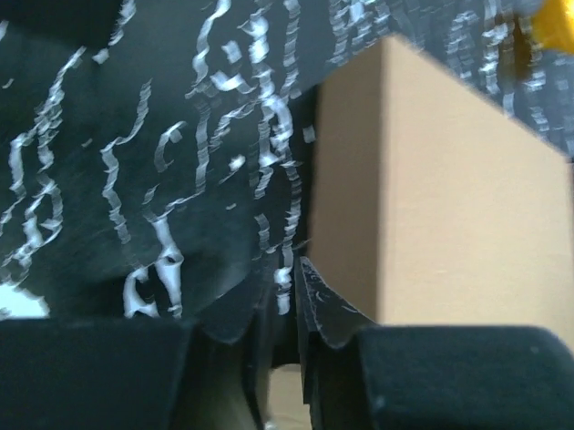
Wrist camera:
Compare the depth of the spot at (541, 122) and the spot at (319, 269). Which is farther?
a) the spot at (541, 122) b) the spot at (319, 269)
a
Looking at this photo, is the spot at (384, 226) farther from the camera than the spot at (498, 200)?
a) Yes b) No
b
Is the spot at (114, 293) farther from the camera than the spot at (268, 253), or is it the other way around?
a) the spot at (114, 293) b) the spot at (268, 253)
b
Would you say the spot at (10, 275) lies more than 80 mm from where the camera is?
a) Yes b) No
a
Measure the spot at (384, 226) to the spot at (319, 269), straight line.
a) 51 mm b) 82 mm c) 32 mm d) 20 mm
a
